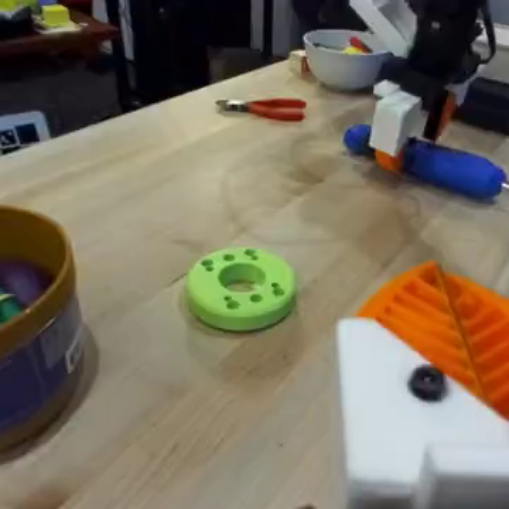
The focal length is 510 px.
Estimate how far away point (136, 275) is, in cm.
43.9
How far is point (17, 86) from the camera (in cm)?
325.1
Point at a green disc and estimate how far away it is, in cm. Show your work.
Pixel: (242, 289)
Endpoints: (187, 289), (296, 289)
Apparent span = 296 − 187 = 109 px
True span ≈ 8.5 cm
Depth = focal length × true span / apparent span = 510 × 8.5 / 109 = 39.8 cm
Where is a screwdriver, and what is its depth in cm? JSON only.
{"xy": [450, 168], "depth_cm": 58.1}
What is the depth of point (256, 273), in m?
0.43
